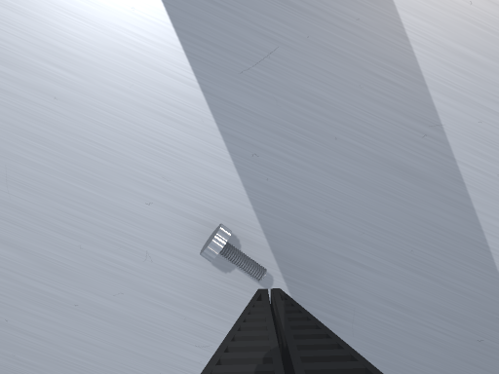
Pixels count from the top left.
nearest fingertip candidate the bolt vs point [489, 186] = bolt
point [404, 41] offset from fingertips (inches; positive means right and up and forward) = [+1.9, +3.8, +0.6]
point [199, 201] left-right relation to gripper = left
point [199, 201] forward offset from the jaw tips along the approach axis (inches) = 0.5
